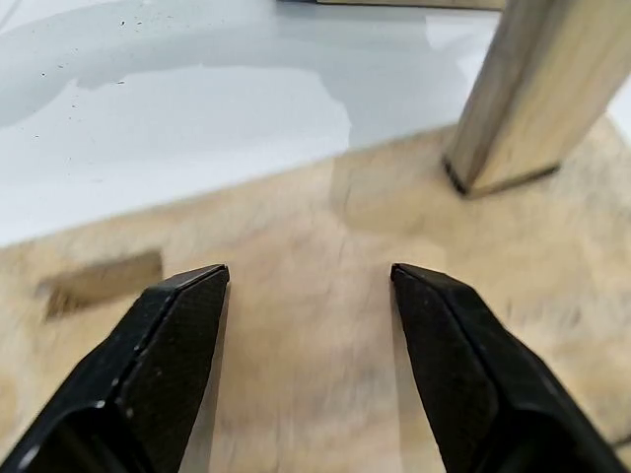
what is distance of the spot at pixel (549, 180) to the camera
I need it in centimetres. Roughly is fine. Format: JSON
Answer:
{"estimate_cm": 12}
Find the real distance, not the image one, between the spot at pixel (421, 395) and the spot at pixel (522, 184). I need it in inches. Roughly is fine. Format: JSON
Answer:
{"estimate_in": 4}
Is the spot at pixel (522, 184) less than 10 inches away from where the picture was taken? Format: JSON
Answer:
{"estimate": true}
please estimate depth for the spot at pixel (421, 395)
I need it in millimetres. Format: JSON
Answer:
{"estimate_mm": 75}
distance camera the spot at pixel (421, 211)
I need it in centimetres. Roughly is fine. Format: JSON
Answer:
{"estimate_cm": 11}
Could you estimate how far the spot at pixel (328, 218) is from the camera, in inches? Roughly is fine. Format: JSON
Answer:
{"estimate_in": 4}
